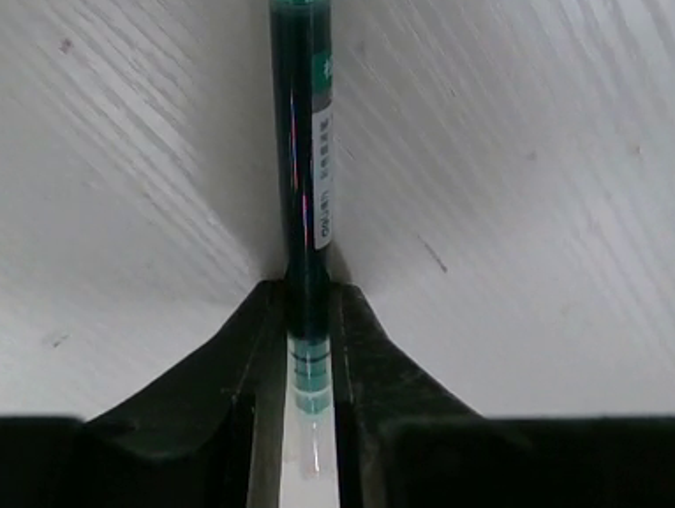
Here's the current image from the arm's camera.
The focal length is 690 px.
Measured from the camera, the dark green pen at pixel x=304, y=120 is 11.2 centimetres away.
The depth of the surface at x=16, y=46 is 10.7 centimetres.
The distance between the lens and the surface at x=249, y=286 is 14.7 centimetres.
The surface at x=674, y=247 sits 14.4 centimetres from the camera.
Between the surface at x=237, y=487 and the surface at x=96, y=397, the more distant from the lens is the surface at x=96, y=397.
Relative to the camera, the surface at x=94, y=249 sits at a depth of 13.8 centimetres.
